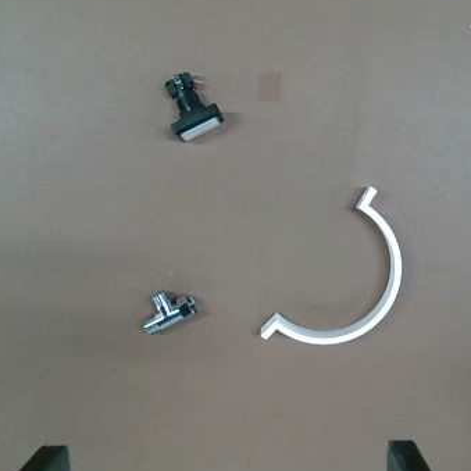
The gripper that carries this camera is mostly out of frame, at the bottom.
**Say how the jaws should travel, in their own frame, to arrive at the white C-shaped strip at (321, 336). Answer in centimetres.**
7.0 centimetres to the right, 6.6 centimetres down, 41.4 centimetres forward.

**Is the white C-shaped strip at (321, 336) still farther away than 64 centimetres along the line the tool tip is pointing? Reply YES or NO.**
NO.

